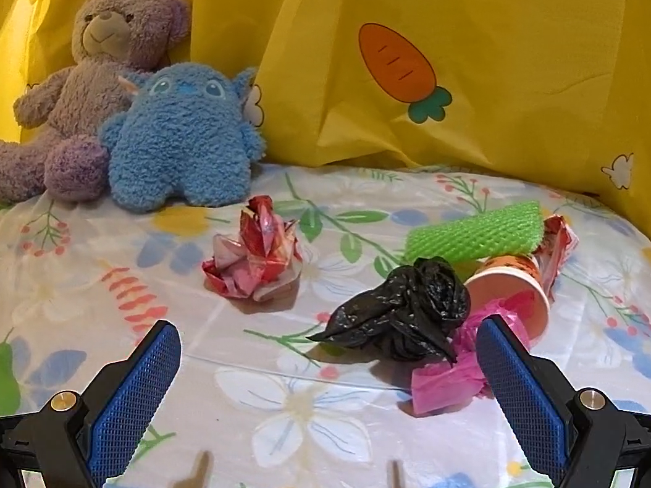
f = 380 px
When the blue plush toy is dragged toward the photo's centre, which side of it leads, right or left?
Right.
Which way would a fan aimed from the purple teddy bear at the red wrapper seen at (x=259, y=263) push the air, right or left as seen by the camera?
Right.
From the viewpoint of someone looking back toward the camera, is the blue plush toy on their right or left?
Right.
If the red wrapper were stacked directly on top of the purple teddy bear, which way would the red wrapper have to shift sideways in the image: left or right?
Left.
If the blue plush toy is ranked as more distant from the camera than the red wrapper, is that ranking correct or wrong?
Correct.
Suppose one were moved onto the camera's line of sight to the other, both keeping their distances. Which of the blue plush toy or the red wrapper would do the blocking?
The red wrapper.
